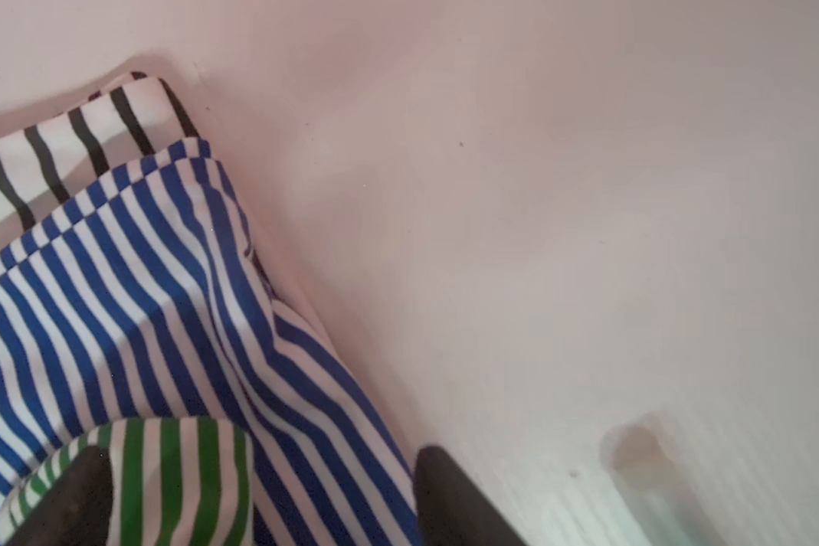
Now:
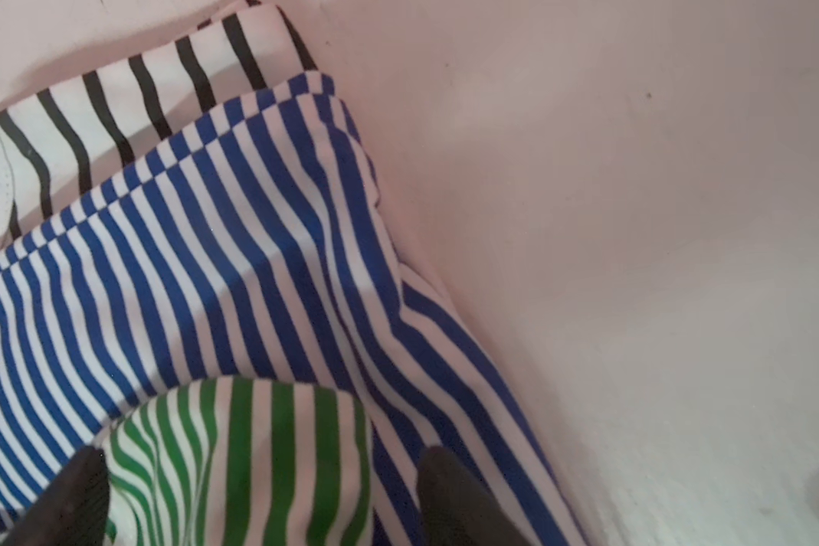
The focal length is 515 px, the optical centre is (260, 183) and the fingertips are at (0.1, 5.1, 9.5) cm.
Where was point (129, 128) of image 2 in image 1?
[27, 193]
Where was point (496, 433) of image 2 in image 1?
[360, 439]
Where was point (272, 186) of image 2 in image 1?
[158, 242]
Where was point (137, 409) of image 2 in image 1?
[44, 462]
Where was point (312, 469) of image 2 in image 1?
[196, 492]
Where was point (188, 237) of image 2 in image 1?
[86, 293]
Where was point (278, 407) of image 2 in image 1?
[166, 441]
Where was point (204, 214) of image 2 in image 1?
[99, 272]
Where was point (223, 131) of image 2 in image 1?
[112, 195]
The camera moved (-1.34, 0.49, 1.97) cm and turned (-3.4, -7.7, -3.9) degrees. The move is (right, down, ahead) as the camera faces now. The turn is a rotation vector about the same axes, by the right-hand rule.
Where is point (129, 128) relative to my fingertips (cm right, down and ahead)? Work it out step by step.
Match in image 1: (27, 193)
Lens distortion: small, but non-square pixels can throw off triangulation
Depth by eye ≈ 17.5 cm
Right of the camera ≈ -4.5 cm
Down from the camera ≈ -1.7 cm
From the fingertips = (right, down, depth) − fingertips = (-4.5, -1.7, 17.5) − (0.1, 5.1, 9.5) = (-4.6, -6.8, 8.0) cm
Would the fingertips close on that exact spot? no
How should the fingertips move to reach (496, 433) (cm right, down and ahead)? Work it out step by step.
Match in image 1: (360, 439)
Lens distortion: small
Without the rotation = (360, 439) rotated by (3.4, 7.7, 3.9) degrees = (413, 418)
Parallax in x = 413 − 496 = -83 px
Pixels from centre = 413 − 260 = 153 px
Depth = (focal length × move right − pixels from centre × move ahead) / parallax = (515 × (-1.34) − 153 × 1.97) / (-83) = (-690.1 − 301.41) / (-83) = -991.51 / (-83) = 11.9 cm
Right of the camera ≈ 5.5 cm
Down from the camera ≈ 5.4 cm
From the fingertips = (right, down, depth) − fingertips = (5.5, 5.4, 11.9) − (0.1, 5.1, 9.5) = (5.4, 0.3, 2.4) cm
Would the fingertips close on that exact spot? no
